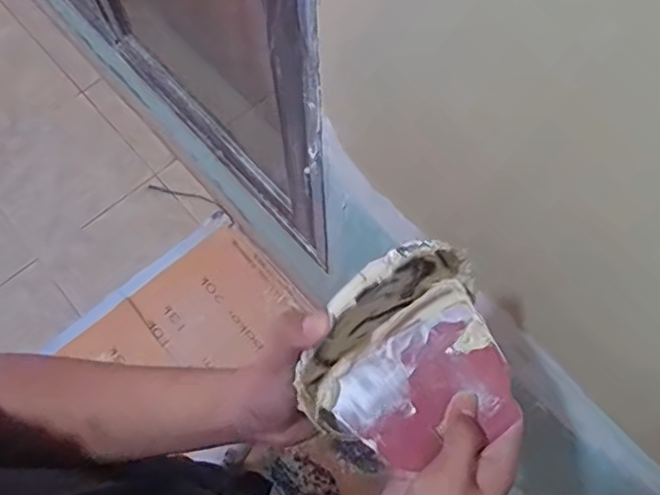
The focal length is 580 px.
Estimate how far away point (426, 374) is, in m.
0.38
